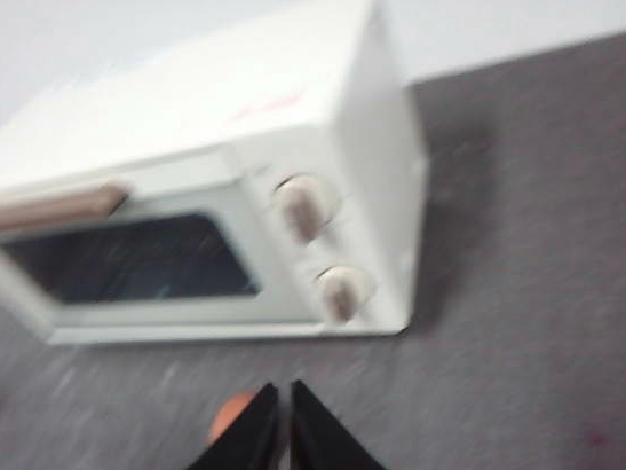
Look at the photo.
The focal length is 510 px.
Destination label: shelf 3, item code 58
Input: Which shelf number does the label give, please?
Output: The label gives shelf 3.
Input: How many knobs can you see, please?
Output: Two knobs.
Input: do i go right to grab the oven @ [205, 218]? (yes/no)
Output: no
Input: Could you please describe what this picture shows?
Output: This slightly blurry picture shows a white toy-like oven with a dark window, a brown handle and knobs on its front, with a rounded orange object near the dark gripper at the bottom.
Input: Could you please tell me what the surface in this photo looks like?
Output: It is a plain, dark grey surface.
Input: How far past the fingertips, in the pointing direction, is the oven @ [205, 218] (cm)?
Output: 22.4
